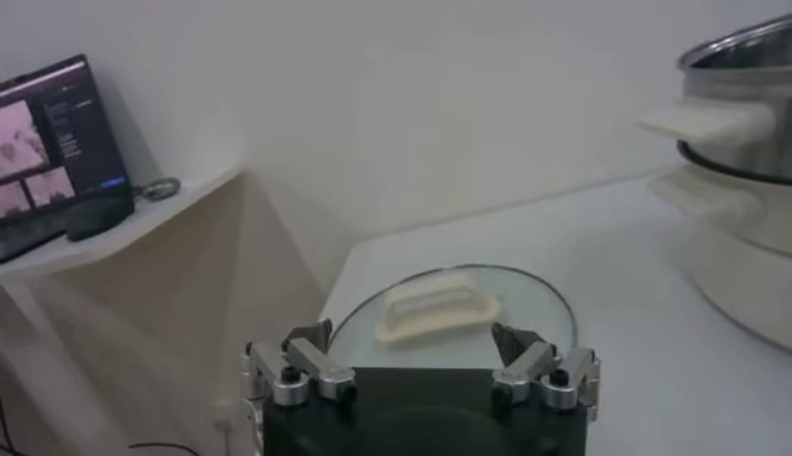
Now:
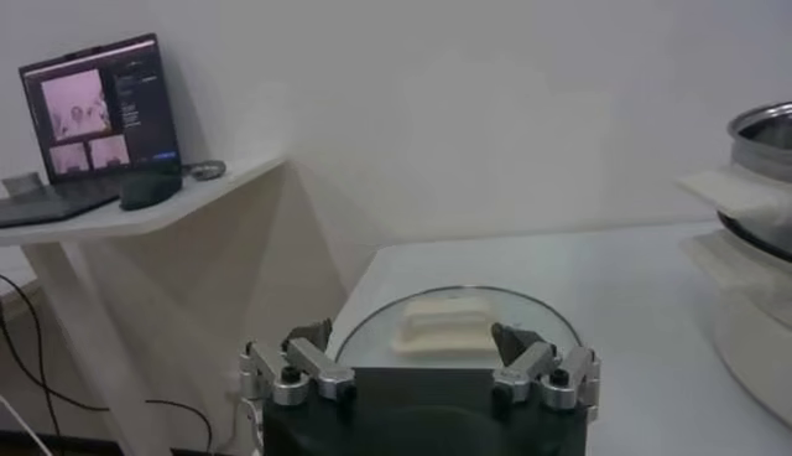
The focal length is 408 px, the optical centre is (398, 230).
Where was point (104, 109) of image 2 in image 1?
[38, 142]
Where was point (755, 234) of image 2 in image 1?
[719, 163]
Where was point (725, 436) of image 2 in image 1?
[719, 365]
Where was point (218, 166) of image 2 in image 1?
[171, 183]
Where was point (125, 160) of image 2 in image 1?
[70, 193]
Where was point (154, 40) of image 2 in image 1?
[84, 61]
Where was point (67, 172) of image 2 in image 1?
[6, 216]
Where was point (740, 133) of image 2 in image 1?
[691, 66]
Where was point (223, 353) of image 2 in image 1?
[206, 382]
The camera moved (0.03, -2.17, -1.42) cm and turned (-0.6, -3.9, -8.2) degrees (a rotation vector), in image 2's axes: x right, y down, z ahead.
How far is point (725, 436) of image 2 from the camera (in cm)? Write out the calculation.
Match in image 1: (719, 365)
Lens distortion: small
Corrected for the turn = (719, 365) rotated by (0.6, 3.9, 8.2) degrees = (741, 417)
Shift in y = 417 - 436 = -19 px
Pixels from centre = 417 - 230 = 187 px
Depth = (focal length * move down - pixels from centre * move ahead) / shift = (408 * (-2.17) - 187 * (-1.42)) / (-19) = (-885.36 - (-265.54)) / (-19) = -619.82 / (-19) = 32.6 cm
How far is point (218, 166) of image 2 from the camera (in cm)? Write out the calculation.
Match in image 1: (171, 183)
Lens distortion: small
Corrected for the turn = (171, 183) rotated by (0.6, 3.9, 8.2) degrees = (215, 151)
Shift in y = 151 - 166 = -15 px
Pixels from centre = 151 - 230 = -79 px
Depth = (focal length * move down - pixels from centre * move ahead) / shift = (408 * (-2.17) - (-79) * (-1.42)) / (-15) = (-885.36 - 112.18) / (-15) = -997.54 / (-15) = 66.5 cm
